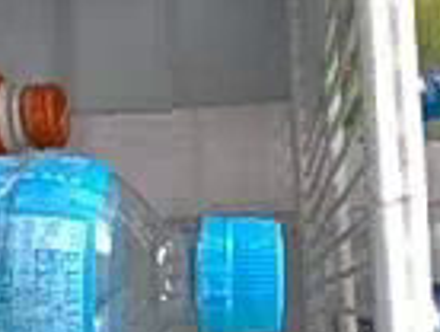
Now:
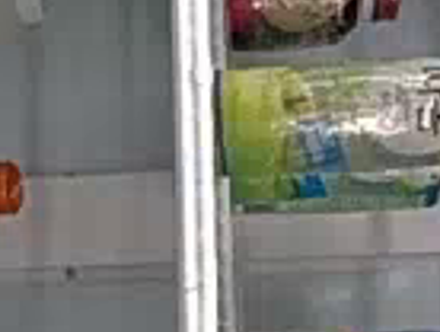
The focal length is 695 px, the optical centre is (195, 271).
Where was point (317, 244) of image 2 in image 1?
hidden
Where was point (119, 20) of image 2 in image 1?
out of view
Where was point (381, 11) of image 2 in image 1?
out of view
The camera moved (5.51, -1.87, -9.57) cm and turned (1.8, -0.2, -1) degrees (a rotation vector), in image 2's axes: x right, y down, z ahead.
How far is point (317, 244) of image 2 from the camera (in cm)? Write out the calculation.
In image 1: hidden, so can't triangulate
Depth by eye ≈ 60.7 cm
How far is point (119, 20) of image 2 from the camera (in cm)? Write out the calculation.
In image 1: out of view, so can't triangulate
Depth by eye ≈ 65.9 cm
